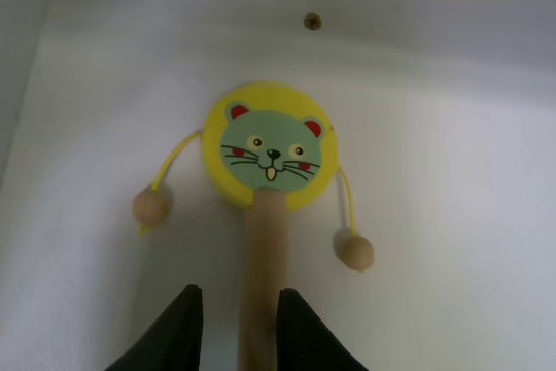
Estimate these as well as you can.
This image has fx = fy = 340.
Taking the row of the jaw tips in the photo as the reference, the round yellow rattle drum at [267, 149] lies above it.
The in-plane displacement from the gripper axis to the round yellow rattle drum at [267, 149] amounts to 0.9 centimeters to the right and 2.8 centimeters up.
